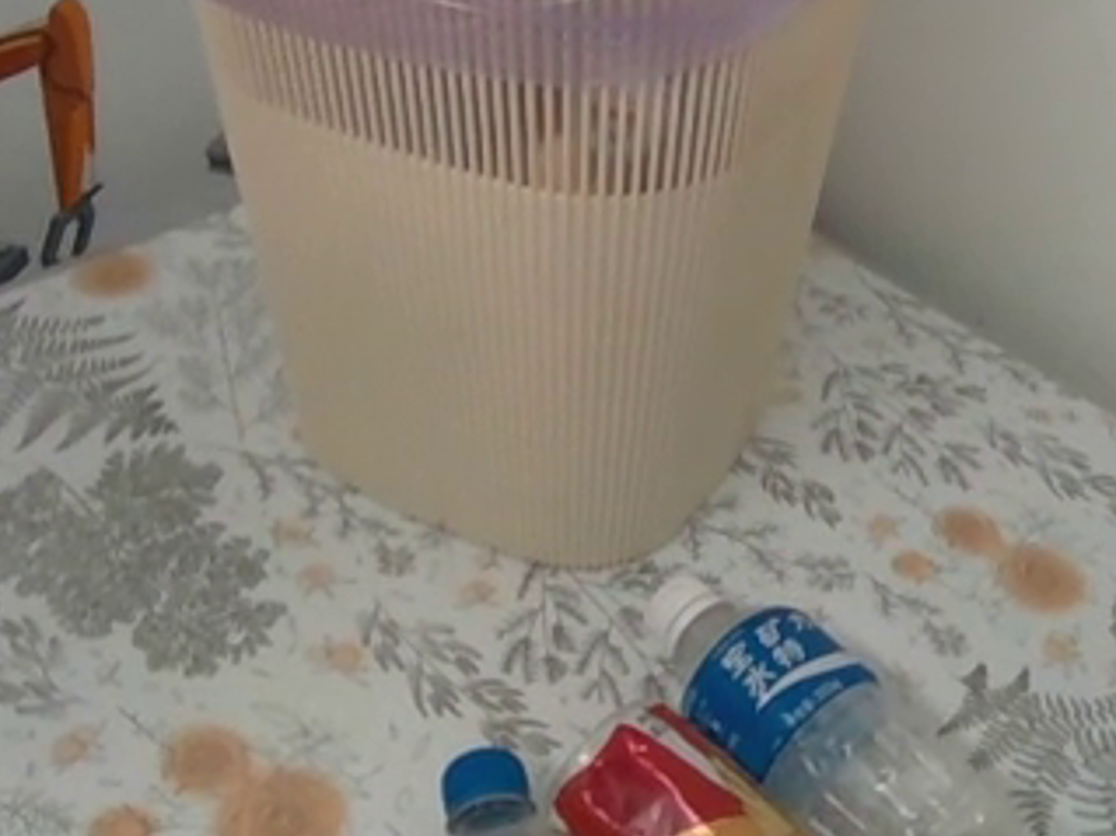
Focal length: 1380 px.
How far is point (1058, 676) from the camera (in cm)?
58.5
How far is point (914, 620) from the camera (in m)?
0.60
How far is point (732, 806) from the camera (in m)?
0.46
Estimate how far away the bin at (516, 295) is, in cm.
51.8
